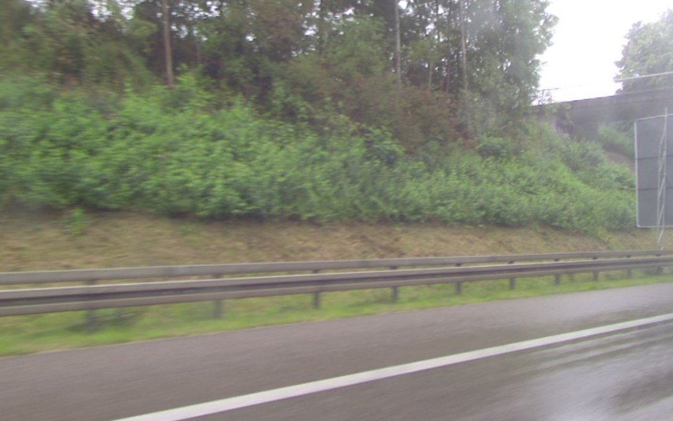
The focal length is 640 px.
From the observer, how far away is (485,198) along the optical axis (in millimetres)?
20969

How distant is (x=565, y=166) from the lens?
3420 centimetres

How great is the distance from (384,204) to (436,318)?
8667 millimetres

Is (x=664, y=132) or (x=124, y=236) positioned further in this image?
(x=664, y=132)

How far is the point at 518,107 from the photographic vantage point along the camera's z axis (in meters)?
39.1

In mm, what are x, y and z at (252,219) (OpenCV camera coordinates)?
(-2101, 205, 16052)

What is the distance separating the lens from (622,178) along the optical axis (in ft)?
114

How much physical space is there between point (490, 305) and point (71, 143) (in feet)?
31.6

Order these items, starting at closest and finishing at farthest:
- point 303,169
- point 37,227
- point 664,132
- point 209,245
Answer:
point 37,227 < point 209,245 < point 303,169 < point 664,132

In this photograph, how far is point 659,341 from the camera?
856cm

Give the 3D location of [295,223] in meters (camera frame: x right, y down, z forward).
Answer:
(-1.05, 0.33, 16.69)

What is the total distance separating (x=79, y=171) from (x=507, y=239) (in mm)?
13876

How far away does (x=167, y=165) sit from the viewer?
49.7 feet

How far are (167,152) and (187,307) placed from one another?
13.3ft

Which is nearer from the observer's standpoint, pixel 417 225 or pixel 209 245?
pixel 209 245

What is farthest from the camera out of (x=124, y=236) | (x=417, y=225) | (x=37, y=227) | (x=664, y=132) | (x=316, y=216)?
(x=664, y=132)

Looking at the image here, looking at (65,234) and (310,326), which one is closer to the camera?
(310,326)

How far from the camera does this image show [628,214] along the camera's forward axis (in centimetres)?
2811

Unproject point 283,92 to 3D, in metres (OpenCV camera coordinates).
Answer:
(-1.79, -3.83, 21.79)

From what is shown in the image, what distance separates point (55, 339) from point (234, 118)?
13.4m

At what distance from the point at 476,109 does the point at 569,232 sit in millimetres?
9350

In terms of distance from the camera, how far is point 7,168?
1273 centimetres

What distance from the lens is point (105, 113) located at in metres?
17.1
